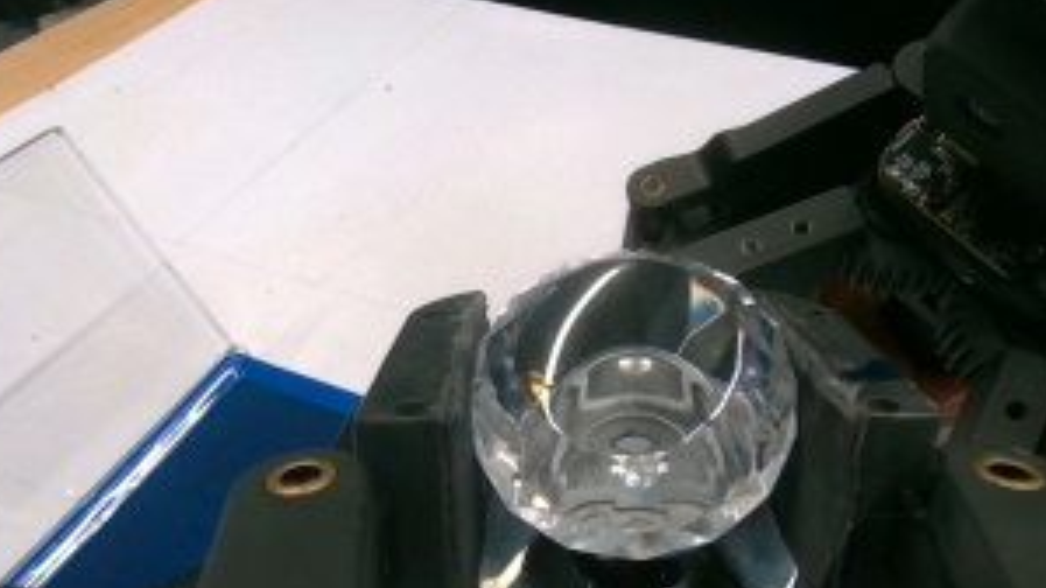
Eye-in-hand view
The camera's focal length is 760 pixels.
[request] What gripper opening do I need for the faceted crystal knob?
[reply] Approximately 3.6 centimeters
